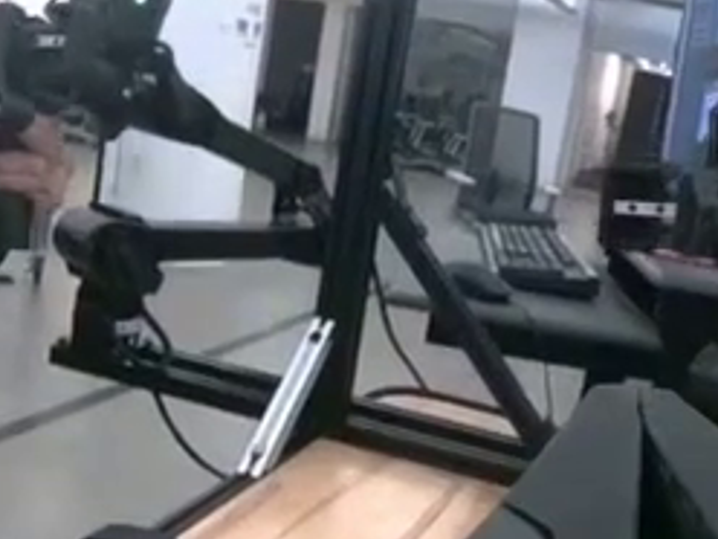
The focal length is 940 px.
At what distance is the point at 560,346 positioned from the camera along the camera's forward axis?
113.8 centimetres

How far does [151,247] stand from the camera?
93.3 centimetres

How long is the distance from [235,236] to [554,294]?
0.513 m

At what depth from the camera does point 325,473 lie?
78.8 cm

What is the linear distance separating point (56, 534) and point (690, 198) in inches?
78.22

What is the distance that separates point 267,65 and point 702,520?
14.826ft

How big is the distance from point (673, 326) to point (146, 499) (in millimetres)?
1695

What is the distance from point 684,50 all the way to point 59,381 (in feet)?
7.554

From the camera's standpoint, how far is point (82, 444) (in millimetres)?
2731

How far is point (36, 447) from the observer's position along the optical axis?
267.9 cm

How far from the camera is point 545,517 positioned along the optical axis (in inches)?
2.78

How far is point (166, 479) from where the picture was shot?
2593mm

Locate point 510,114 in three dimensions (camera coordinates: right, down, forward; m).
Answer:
(0.730, -0.738, 4.420)

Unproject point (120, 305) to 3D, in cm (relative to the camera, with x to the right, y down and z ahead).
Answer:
(-21.6, 3.4, 93.9)

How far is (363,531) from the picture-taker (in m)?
0.692

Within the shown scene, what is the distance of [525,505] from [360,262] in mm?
768

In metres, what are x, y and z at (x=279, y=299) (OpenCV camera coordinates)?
(-0.317, 0.130, 4.179)

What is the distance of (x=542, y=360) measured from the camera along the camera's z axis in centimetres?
114.6

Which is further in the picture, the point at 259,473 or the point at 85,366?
the point at 85,366
